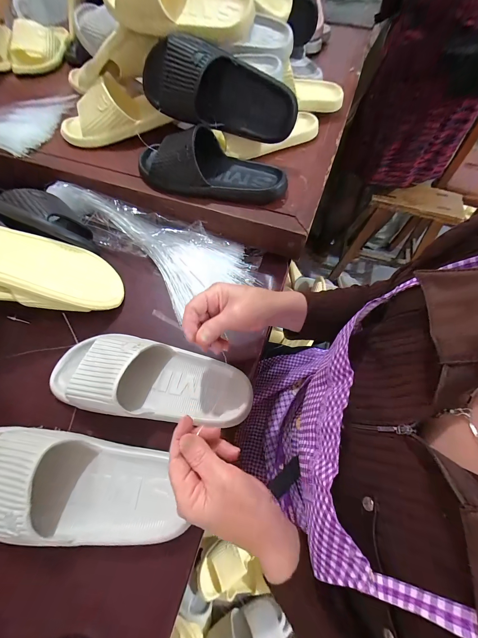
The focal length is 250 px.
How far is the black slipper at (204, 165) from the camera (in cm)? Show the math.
Edges: (138, 160), (287, 180)
Real size across the line of sight ≈ 25.7 cm
Size in pixels = √((287 - 138)² + (180 - 160)²) = 150 px
Distance = focal length × real size / size in pixels = 250 × 25.7 / 150 = 42.8 cm
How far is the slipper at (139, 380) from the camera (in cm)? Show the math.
Edges: (53, 369), (253, 394)
Real size across the line of sight ≈ 28.0 cm
Size in pixels = √((253 - 53)² + (394 - 369)²) = 202 px
Distance = focal length × real size / size in pixels = 250 × 28.0 / 202 = 34.7 cm
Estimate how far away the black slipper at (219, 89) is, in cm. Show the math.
Edges: (144, 64), (296, 119)
Real size across the line of sight ≈ 27.3 cm
Size in pixels = √((296 - 144)² + (119 - 64)²) = 162 px
Distance = focal length × real size / size in pixels = 250 × 27.3 / 162 = 42.1 cm
